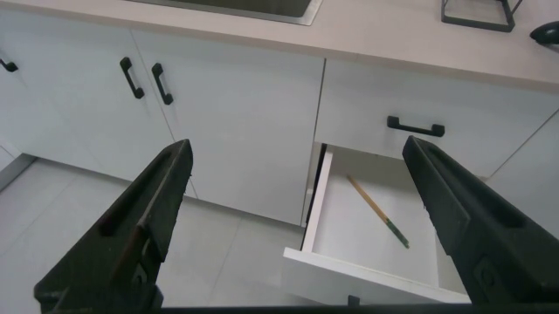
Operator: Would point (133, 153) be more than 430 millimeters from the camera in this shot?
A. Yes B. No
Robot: A. Yes
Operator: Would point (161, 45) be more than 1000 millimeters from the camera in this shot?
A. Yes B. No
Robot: B. No
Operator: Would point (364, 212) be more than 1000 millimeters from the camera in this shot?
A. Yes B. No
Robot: B. No
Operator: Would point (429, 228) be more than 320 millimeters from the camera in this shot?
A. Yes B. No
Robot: A. Yes
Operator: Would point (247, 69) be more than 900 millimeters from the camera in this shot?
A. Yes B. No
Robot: B. No
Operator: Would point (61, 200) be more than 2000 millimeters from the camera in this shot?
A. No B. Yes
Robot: A. No
